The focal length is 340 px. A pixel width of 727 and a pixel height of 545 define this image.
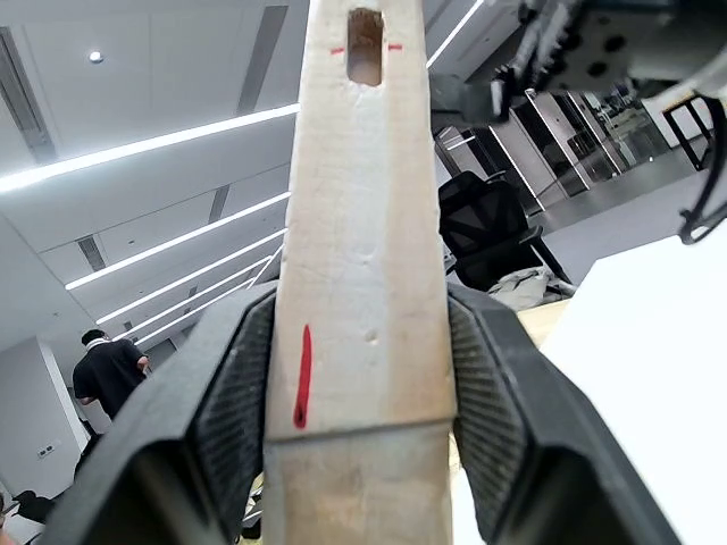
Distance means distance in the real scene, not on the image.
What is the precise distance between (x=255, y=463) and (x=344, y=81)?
99mm

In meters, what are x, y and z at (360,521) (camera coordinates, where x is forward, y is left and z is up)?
(0.067, 0.000, -0.046)

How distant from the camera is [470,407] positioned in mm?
67

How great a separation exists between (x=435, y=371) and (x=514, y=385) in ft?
0.060

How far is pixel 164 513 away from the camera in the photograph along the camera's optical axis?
0.054 meters

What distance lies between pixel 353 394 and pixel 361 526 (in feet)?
0.080

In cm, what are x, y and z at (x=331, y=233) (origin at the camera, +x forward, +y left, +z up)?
(8.2, 0.7, 1.2)

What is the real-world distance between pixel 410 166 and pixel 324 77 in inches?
1.45

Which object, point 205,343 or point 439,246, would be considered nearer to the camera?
point 205,343

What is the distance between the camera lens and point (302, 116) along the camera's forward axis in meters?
0.094

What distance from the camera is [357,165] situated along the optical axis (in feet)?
0.295

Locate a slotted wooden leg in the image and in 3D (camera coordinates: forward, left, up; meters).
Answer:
(364, 226), at (0.084, -0.001, 0.014)

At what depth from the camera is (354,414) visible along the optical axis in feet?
0.225

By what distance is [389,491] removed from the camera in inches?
2.67

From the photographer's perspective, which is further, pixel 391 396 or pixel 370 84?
pixel 370 84

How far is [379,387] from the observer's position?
71mm

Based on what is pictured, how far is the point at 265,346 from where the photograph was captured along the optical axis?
2.86 inches
